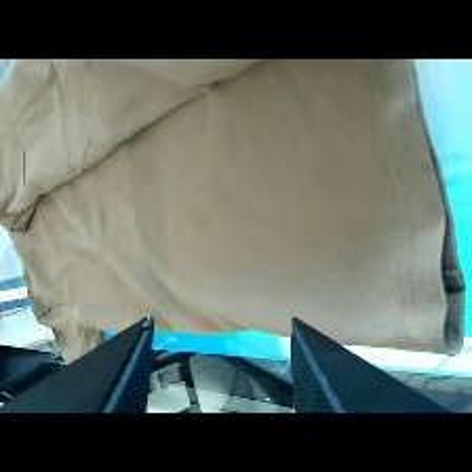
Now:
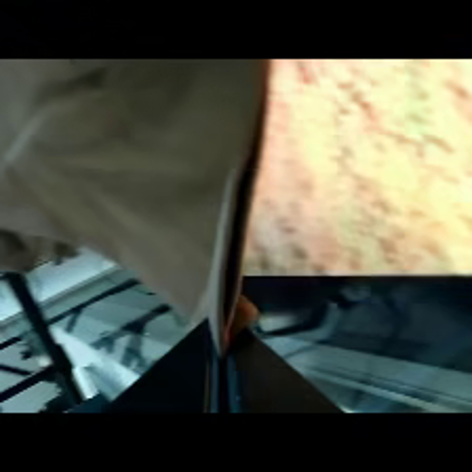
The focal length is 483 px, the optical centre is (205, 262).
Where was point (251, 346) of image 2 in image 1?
on the gripper
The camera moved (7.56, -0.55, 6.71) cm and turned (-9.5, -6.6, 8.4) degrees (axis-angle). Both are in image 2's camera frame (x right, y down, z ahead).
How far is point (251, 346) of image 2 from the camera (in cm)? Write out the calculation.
Same point in image 1: it moves with the camera, so can't triangulate
Depth by eye: about 16.5 cm
